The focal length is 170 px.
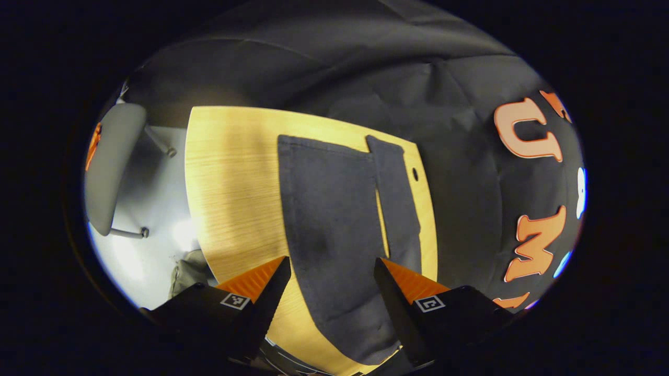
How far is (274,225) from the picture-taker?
0.215 metres

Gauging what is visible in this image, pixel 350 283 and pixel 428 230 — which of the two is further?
pixel 428 230

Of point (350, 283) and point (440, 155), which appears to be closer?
point (350, 283)

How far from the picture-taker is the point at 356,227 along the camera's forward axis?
1.062ft

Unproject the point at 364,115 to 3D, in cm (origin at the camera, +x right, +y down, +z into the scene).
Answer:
(16.6, -47.3, 82.6)

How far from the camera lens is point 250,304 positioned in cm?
6.0

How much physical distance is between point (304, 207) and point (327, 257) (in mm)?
105

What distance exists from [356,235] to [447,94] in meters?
0.819

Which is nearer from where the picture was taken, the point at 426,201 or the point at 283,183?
the point at 283,183

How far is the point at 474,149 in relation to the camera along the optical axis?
0.532 metres

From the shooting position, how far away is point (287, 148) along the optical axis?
252mm

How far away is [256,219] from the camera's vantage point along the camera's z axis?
200 mm

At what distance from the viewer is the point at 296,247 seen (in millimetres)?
229

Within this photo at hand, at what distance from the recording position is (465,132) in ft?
1.806

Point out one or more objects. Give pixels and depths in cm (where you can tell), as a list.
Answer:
- grey chair [113,167]
- light wooden table [229,188]: 18.3 cm

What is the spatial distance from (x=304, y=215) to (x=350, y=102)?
82.0cm

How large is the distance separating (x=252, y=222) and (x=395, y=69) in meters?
0.906

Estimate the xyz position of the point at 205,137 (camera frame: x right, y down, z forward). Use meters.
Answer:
(-0.172, -0.081, 0.164)
